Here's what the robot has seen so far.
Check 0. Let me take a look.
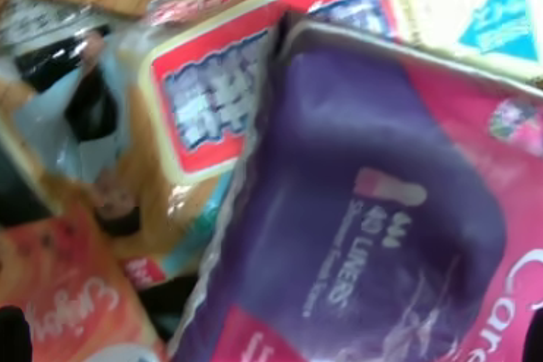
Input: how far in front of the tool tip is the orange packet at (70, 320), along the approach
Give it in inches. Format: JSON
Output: {"result_in": 1.7}
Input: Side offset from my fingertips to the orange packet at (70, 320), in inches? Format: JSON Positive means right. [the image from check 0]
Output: {"right_in": -2.5}
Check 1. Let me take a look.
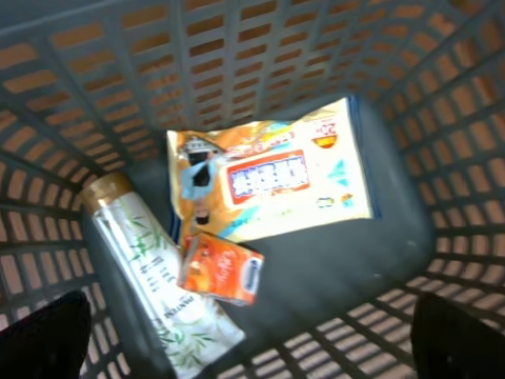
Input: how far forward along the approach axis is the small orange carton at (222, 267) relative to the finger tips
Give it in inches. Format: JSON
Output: {"result_in": 7.5}
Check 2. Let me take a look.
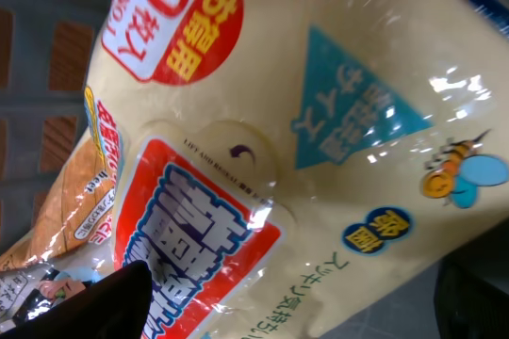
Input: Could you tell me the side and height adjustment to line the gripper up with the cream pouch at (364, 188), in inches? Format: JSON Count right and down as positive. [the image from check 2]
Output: {"right_in": 0.8, "down_in": -1.4}
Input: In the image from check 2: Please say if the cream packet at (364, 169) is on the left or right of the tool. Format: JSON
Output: {"result": "right"}
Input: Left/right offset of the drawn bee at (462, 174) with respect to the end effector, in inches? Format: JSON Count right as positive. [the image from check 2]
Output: {"right_in": 1.6}
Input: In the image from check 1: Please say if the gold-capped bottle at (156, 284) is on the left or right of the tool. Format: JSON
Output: {"result": "left"}
